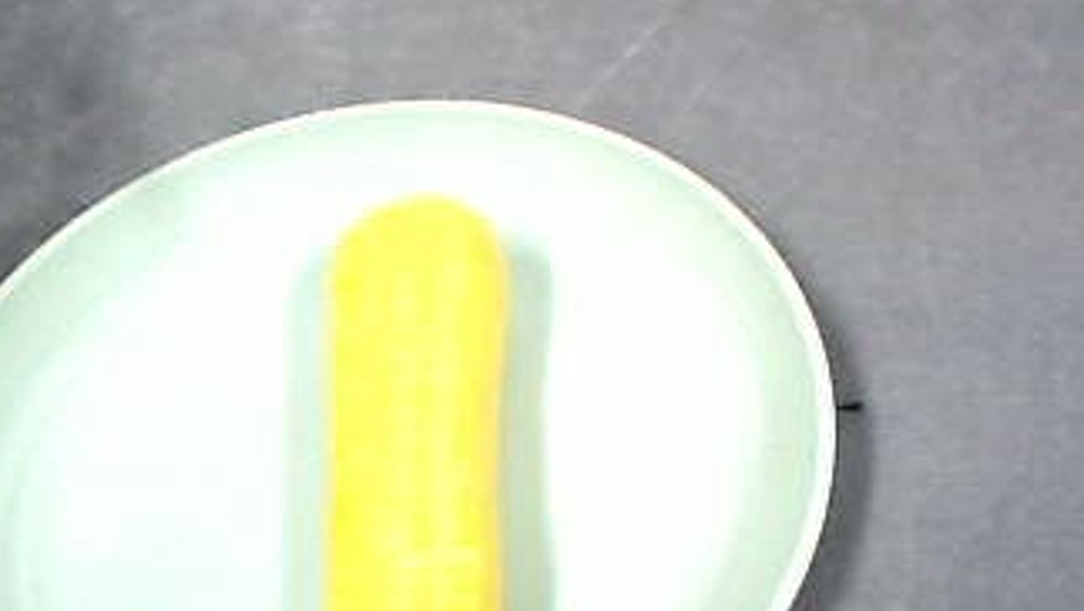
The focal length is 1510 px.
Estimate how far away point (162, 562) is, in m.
0.331
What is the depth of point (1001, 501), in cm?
31.9
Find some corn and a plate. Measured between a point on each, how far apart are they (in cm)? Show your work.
Corn: at (417, 270), depth ≈ 32.7 cm
Plate: at (105, 505), depth ≈ 34.2 cm
Difference in the image plane ≈ 8.8 cm
Depth difference = 34.2 − 32.7 = 1.5 cm
Straight-line distance = √(difference in the image plane² + depth difference²) = √(8.8² + 1.5²) = 8.9 cm
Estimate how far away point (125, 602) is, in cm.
32.6
